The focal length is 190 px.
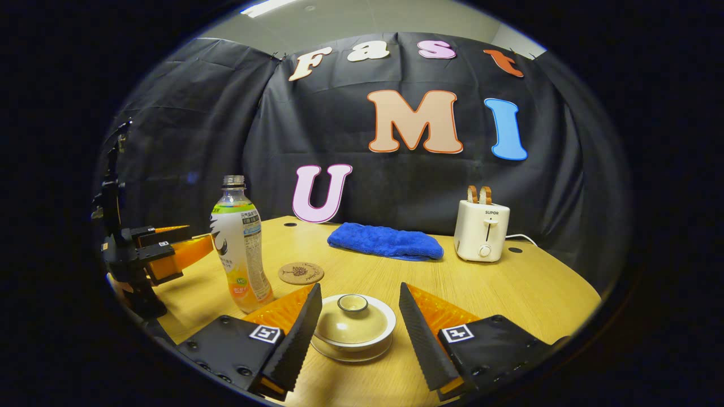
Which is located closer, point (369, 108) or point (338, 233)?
point (338, 233)

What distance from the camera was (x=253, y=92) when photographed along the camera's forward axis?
80.6 cm

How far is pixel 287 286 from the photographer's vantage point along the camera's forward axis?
0.914 feet

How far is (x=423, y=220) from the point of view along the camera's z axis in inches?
26.94

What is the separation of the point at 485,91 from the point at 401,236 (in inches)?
30.62

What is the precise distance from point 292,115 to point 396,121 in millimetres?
587

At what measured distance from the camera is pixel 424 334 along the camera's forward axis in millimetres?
68

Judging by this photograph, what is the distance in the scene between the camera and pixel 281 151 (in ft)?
2.826

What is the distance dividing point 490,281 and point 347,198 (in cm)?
64.3

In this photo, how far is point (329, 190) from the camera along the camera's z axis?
786mm

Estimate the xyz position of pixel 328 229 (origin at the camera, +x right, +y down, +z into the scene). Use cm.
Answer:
(-14.2, 9.6, 71.1)

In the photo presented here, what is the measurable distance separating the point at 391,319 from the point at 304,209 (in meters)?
0.747

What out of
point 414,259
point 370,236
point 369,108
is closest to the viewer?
point 414,259

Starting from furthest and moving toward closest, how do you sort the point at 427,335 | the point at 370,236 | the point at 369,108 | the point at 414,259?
the point at 369,108, the point at 370,236, the point at 414,259, the point at 427,335

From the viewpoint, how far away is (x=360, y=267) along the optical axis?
1.276 feet

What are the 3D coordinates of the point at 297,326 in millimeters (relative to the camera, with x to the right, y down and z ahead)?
(-38, 76, 77)

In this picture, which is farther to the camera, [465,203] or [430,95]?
[430,95]

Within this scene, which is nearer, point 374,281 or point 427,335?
point 427,335

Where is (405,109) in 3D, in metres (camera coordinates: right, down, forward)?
(0.168, -0.451, 0.618)

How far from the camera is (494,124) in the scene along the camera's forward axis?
498mm

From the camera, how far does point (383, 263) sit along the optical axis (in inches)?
16.55

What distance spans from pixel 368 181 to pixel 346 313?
64.5 centimetres

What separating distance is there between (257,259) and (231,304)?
136 mm
